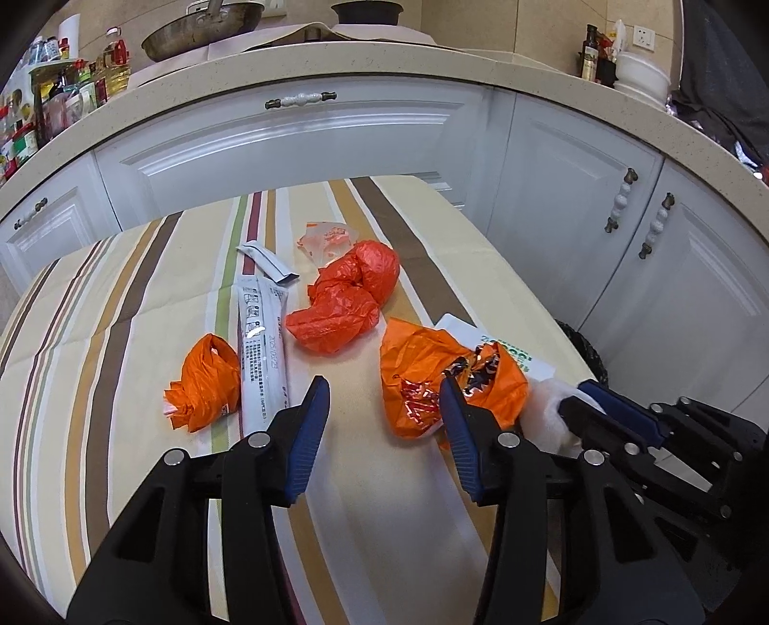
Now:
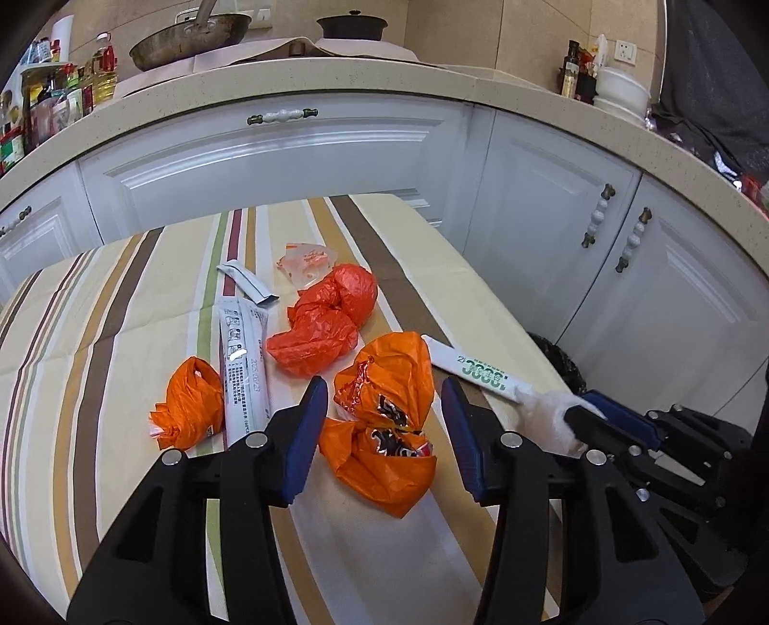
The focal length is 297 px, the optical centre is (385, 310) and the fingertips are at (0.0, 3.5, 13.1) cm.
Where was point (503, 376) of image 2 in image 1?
[527, 357]
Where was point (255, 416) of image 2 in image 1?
[272, 394]
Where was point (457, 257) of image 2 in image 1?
[480, 238]
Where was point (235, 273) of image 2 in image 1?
[254, 253]
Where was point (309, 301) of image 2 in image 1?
[330, 277]
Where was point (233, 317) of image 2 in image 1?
[252, 294]
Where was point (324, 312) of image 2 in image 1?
[344, 288]
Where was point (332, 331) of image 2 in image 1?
[353, 307]
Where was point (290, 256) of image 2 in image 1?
[310, 234]
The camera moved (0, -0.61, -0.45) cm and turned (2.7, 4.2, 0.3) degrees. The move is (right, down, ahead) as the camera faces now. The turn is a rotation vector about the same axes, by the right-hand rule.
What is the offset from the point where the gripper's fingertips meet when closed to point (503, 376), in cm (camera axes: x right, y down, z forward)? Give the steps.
Match in image 1: (527, 357)
Lens distortion: small
Corrected for the turn = (527, 357) rotated by (-2.7, -4.2, -0.3) degrees = (502, 369)
Parallax in y = 369 − 376 = -7 px, too small to triangulate
Depth by eye ≈ 19.0 cm
Right of the camera ≈ 8.1 cm
Down from the camera ≈ 4.5 cm
Offset = (right, down, depth) − fingertips = (8.1, 4.5, 19.0) − (0.0, 3.5, 13.1) = (8.1, 1.0, 5.9) cm
Between the fingers? no
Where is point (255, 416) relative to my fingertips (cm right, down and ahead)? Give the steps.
Match in image 1: (272, 394)
Lens distortion: too large to triangulate
Depth by eye ≈ 14.1 cm
Right of the camera ≈ -7.0 cm
Down from the camera ≈ 5.7 cm
Offset = (right, down, depth) − fingertips = (-7.0, 5.7, 14.1) − (0.0, 3.5, 13.1) = (-7.0, 2.2, 1.0) cm
Between the fingers? no
